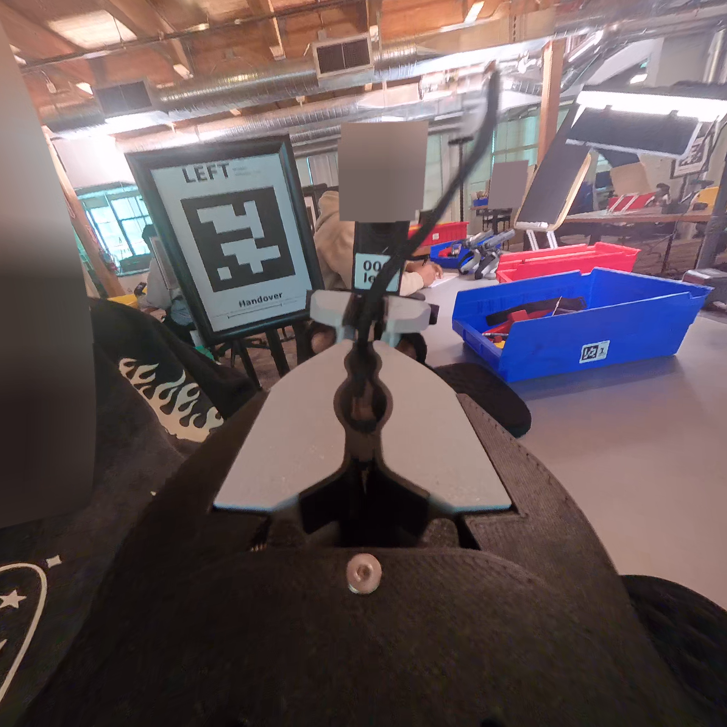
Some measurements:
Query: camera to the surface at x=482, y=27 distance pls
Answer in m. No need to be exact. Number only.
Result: 3.58
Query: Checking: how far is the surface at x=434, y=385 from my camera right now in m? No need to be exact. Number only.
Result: 0.10
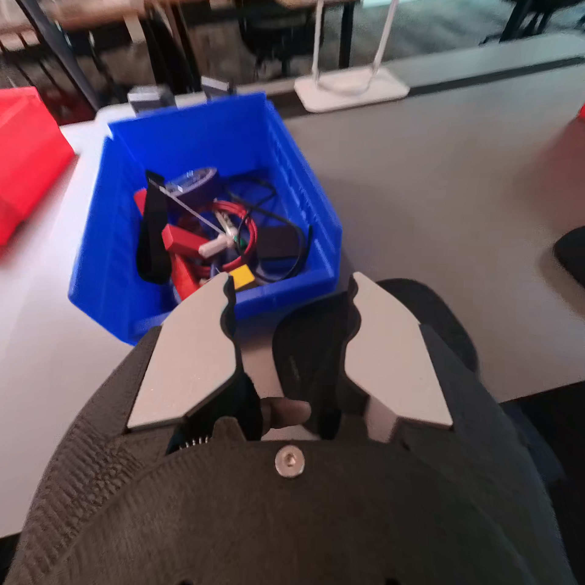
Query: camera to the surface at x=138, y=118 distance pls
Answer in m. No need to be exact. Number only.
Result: 0.32
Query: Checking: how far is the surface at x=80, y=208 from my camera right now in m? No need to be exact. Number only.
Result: 0.41
